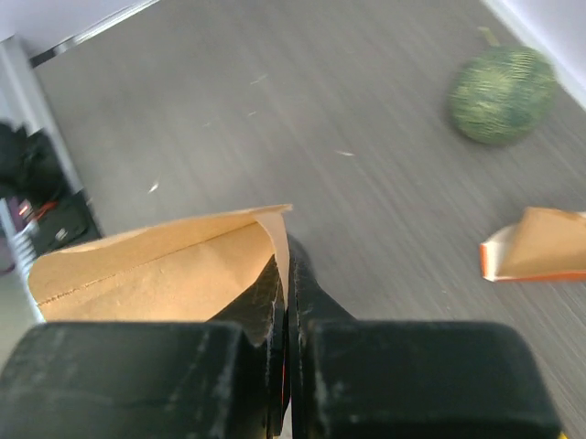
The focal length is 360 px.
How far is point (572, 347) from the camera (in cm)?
44.2
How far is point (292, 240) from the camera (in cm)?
50.6
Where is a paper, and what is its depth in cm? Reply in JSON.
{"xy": [542, 247], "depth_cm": 41.8}
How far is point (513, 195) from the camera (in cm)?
49.3
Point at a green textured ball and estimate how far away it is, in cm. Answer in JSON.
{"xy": [504, 91], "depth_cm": 41.3}
